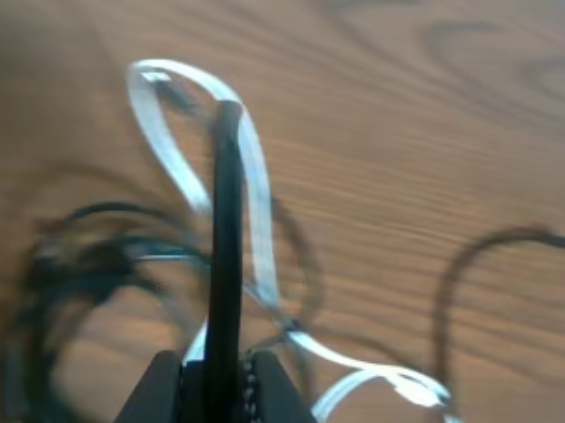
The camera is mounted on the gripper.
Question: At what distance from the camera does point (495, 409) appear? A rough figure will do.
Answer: 16 inches.

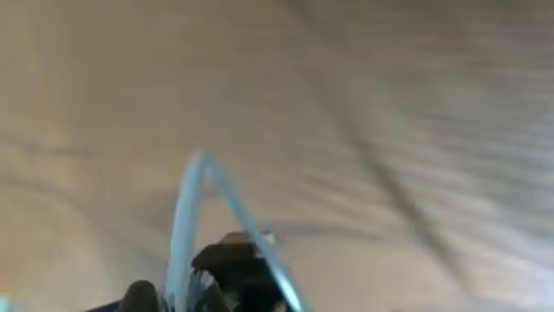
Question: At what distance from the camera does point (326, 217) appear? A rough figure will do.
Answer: 12 inches.

